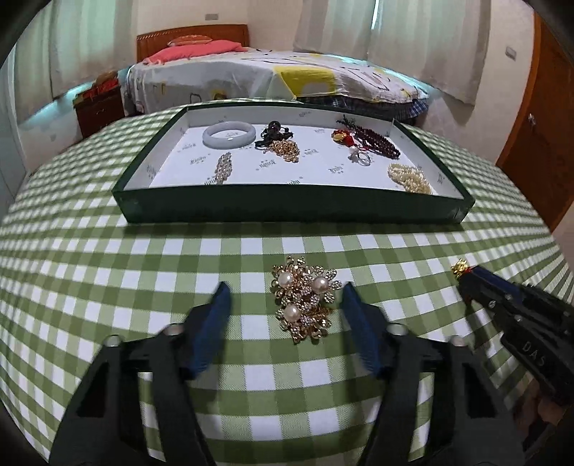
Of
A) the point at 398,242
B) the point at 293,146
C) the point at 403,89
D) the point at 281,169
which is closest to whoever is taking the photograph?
the point at 398,242

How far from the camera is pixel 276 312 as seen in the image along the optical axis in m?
0.120

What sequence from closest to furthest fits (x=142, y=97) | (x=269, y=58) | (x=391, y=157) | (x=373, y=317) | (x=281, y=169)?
(x=373, y=317) < (x=281, y=169) < (x=391, y=157) < (x=269, y=58) < (x=142, y=97)

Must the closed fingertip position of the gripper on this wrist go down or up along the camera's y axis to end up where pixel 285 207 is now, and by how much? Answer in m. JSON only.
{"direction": "up", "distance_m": 0.052}

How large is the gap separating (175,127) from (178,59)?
1.790 m

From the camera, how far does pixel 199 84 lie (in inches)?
23.74

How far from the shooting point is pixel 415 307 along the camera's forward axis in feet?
0.413

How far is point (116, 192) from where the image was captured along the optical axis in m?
0.126

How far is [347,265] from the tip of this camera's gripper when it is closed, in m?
0.046

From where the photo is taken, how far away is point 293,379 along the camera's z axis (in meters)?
0.095

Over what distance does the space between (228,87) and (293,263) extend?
1.987ft

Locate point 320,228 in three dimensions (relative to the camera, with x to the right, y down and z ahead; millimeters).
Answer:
(26, -2, 168)

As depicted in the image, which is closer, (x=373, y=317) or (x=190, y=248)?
(x=373, y=317)

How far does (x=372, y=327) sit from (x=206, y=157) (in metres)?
0.226

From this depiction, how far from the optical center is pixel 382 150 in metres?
0.266

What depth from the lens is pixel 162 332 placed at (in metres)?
0.069

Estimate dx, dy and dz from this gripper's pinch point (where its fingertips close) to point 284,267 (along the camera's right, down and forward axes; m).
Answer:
(-0.001, -0.012, 0.007)

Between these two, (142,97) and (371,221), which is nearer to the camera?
(371,221)

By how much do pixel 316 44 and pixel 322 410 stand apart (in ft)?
7.353

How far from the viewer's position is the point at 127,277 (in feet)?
0.399

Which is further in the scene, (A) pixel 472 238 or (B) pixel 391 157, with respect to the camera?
(B) pixel 391 157

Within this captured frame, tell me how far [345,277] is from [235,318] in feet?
0.241

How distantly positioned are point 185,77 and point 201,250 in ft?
2.857

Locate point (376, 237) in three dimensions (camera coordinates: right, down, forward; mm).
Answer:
(71, 5, 166)

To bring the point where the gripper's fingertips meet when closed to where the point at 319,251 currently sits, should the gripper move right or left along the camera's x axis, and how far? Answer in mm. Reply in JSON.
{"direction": "right", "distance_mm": 23}

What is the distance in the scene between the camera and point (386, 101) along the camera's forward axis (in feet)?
2.667

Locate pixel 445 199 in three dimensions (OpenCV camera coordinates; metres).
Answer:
(0.139, -0.029, 0.157)
